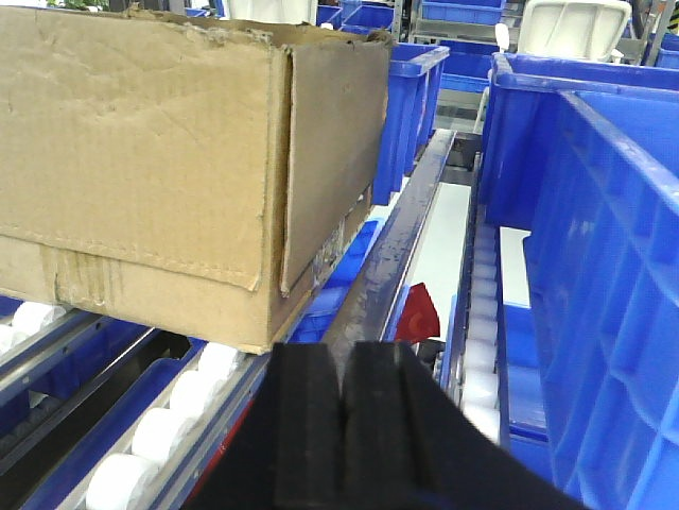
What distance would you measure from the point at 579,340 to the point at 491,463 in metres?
0.257

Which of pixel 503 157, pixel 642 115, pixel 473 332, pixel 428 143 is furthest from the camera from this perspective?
pixel 428 143

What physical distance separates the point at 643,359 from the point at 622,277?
0.047m

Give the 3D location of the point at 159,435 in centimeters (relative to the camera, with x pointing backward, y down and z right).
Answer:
(-28.8, 10.8, -9.8)

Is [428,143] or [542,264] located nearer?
[542,264]

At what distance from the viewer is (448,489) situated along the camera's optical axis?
6.8cm

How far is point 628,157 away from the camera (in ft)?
0.827

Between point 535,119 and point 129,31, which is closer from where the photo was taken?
point 129,31

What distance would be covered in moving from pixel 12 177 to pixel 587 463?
35.8cm

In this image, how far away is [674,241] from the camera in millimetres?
204

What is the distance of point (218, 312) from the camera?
340 millimetres

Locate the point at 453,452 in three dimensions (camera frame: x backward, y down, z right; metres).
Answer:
(-0.076, 0.031, 0.016)

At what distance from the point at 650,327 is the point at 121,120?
11.05 inches

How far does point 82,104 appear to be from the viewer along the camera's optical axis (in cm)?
29.8

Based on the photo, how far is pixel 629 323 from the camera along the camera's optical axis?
0.728 feet

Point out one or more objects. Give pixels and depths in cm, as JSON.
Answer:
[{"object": "box", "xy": [159, 159], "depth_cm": 30.1}]

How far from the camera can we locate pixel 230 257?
1.043 feet

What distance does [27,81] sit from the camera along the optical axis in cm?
30.0
